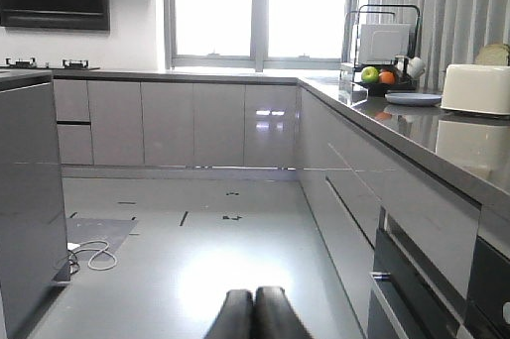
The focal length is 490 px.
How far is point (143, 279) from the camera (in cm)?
223.1
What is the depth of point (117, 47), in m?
4.327
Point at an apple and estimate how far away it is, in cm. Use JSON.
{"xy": [370, 72], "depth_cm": 219.7}
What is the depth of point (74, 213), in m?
3.114
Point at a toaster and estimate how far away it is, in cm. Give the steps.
Position in the image: (487, 90)
Endpoints: (480, 114), (483, 66)
Span in pixels = √((483 - 480)² + (114 - 66)²) = 48 px
True span ≈ 14.8 cm
Distance = focal length · true span / span in pixels = 490 · 14.8 / 48 = 151.1 cm
